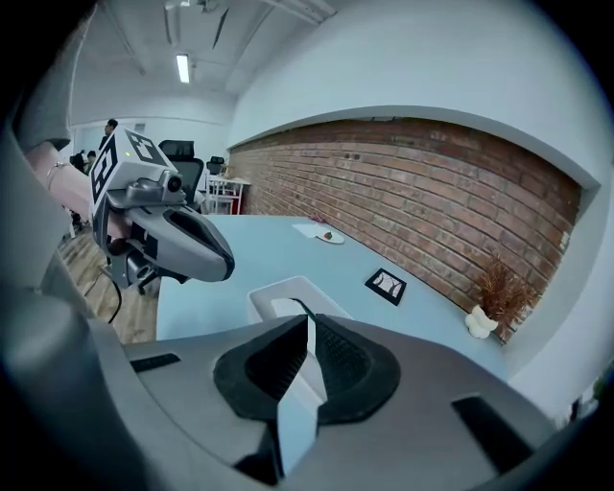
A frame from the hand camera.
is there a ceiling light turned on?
yes, there's a light on up on the ceiling.
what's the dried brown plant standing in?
a small white vase
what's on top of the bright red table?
the table is actually light blue
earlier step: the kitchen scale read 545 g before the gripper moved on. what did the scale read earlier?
the scale read 545 g.
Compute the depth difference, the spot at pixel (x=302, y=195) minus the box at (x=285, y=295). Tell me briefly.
The spot at pixel (x=302, y=195) is 88.6 cm farther back.
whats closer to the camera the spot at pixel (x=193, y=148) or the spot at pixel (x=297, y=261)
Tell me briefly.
The closer one is the spot at pixel (x=297, y=261).
